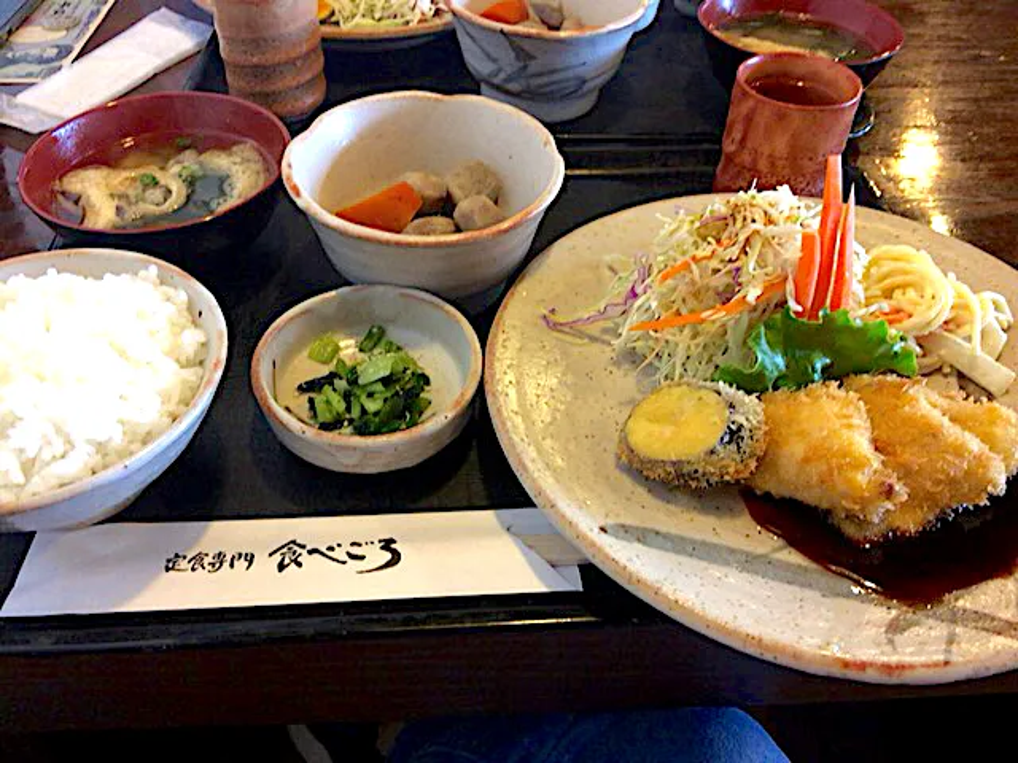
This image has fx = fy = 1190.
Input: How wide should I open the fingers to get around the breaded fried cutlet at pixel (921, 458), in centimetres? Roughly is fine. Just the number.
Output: 6
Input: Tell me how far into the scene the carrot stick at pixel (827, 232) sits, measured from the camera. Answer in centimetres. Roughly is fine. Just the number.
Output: 51
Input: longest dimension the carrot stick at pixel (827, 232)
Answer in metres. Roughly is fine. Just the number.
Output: 0.07
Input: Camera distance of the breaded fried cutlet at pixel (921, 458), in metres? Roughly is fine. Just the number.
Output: 0.46
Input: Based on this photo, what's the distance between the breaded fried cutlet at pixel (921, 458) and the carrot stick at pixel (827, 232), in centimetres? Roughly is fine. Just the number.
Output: 11
